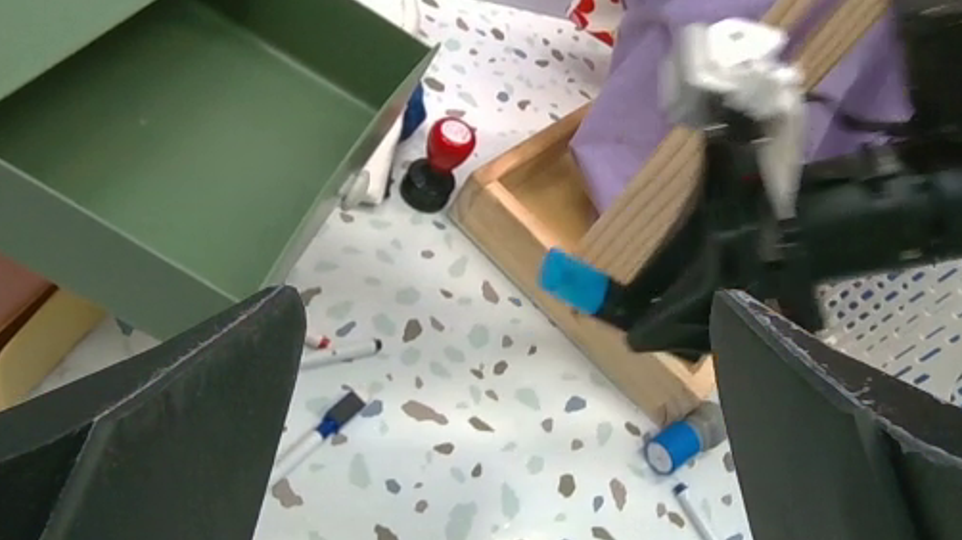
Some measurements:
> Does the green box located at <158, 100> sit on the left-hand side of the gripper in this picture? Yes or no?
Yes.
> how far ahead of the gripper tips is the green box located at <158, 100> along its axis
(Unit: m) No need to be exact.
0.19 meters in the pointing direction.
